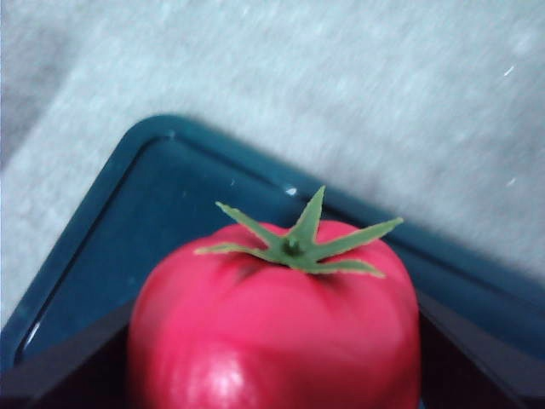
Question: Is the spot at pixel (266, 95) nearer the camera than the spot at pixel (315, 351), or is it the reverse?
Answer: spot at pixel (315, 351)

Question: The spot at pixel (152, 172): less than 37 cm from camera? Write 1 for yes and 0 for no.
Answer: 1

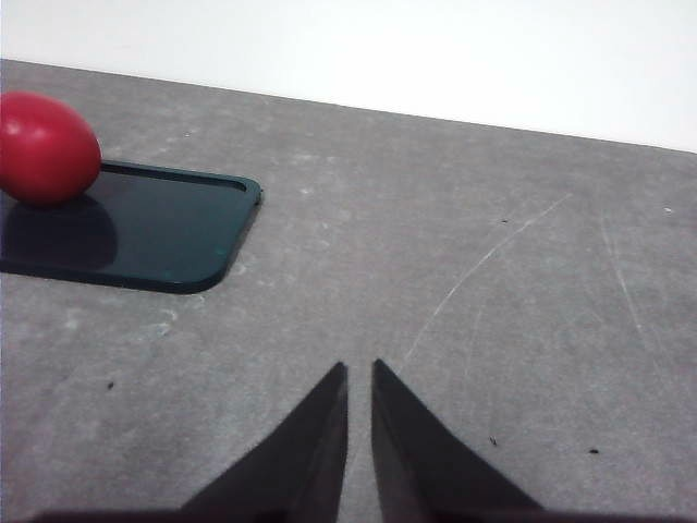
Question: The spot at pixel (77, 343): less than 19 cm from camera? Write 1 for yes and 0 for no.
Answer: 0

